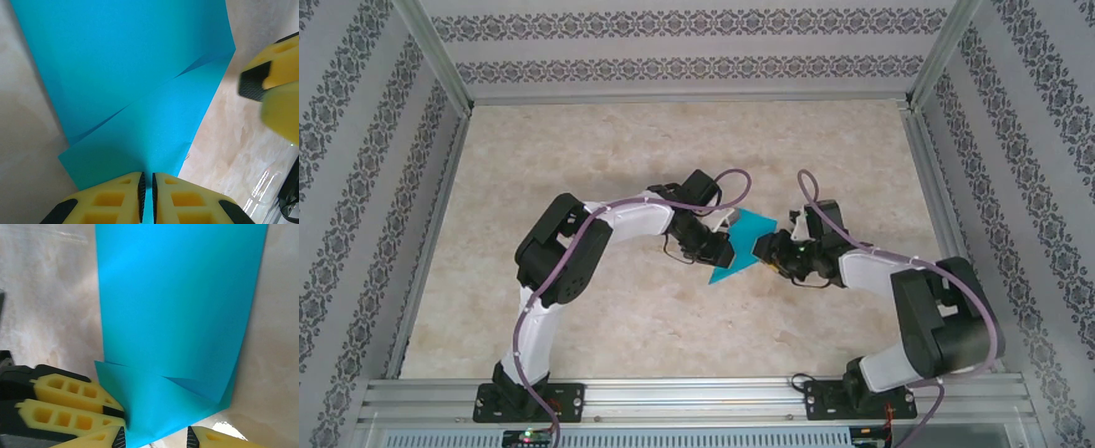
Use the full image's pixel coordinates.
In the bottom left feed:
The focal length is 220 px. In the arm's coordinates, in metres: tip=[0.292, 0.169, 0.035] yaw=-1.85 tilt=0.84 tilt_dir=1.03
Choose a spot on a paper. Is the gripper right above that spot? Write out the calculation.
Paper: at (178, 300)
Where the gripper would land: (192, 415)
Error right in the picture: about -0.012 m
Error up in the picture: about 0.056 m
Picture right, in the arm's axes = (cos(yaw), sin(yaw)) = (cos(-1.85), sin(-1.85)) = (-0.276, -0.961)
Picture up, in the arm's axes = (-sin(yaw), cos(yaw)) = (0.961, -0.276)
Move = error right * picture right + error up * picture up = -0.012 * (-0.276, -0.961) + 0.056 * (0.961, -0.276) = (0.057, -0.004) m
Goal = tip + move = (0.292, 0.169) + (0.057, -0.004) = (0.349, 0.165) m
Distance to move = sqrt(0.057^2 + (-0.004)^2) = 0.057 m
Lined up (within 0.02 m)? 0.057 >= 0.02, so no
